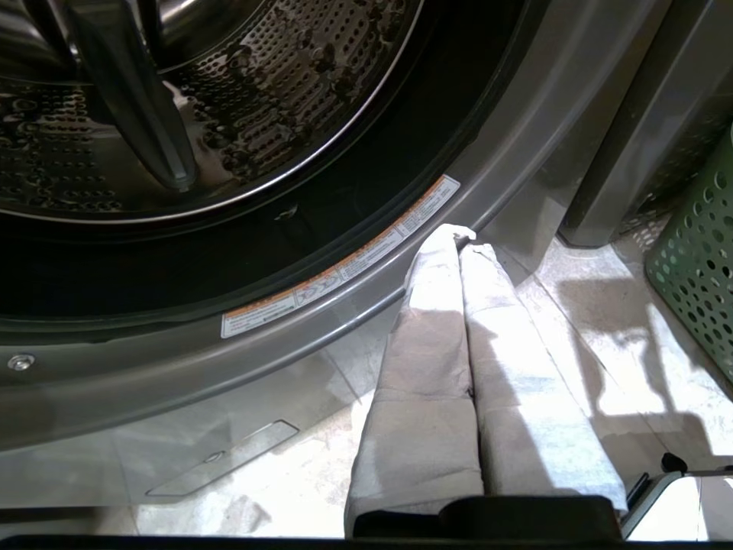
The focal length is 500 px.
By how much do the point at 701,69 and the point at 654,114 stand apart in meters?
0.064

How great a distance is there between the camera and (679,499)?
0.410 meters

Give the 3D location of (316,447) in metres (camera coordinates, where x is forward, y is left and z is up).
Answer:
(0.700, 0.069, -0.241)

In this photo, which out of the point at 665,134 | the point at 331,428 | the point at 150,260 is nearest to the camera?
the point at 150,260

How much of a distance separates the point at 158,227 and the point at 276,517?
18.03 inches

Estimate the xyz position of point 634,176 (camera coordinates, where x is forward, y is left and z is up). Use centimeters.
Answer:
(58.8, -33.2, 12.3)

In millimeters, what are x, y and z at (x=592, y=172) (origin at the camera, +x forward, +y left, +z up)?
(623, -294, 134)

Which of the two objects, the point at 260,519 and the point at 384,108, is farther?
the point at 260,519

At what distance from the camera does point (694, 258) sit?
61.9 cm

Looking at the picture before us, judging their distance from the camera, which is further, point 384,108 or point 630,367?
point 630,367

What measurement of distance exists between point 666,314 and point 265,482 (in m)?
0.642

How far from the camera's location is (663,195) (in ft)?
2.229

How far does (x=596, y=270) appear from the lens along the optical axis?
2.489 ft

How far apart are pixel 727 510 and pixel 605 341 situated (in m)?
0.329

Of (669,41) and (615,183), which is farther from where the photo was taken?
(615,183)

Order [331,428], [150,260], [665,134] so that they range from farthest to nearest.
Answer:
[331,428] → [665,134] → [150,260]

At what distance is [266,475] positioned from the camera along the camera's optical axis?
0.697 meters

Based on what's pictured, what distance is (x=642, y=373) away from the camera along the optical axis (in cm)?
68.8

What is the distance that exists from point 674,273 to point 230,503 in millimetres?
698

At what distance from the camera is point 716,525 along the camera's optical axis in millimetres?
403

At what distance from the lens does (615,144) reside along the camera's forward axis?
0.560 meters

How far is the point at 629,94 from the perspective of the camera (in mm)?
495

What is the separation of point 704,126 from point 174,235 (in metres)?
0.558
